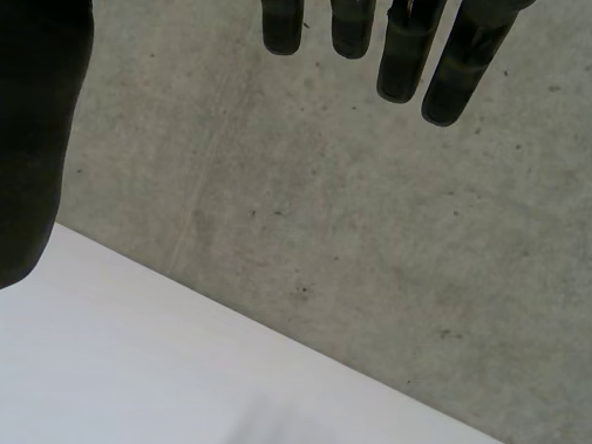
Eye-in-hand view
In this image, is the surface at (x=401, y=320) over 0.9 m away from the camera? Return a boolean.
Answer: false
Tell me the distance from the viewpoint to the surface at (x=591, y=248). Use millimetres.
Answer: 590 mm
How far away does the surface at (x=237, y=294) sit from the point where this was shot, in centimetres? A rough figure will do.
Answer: 71 cm
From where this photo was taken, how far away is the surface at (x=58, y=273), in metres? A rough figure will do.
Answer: 0.60 m
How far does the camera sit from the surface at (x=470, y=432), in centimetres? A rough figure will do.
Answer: 63 cm
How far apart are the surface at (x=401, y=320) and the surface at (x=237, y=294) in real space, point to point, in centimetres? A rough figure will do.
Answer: 24 cm
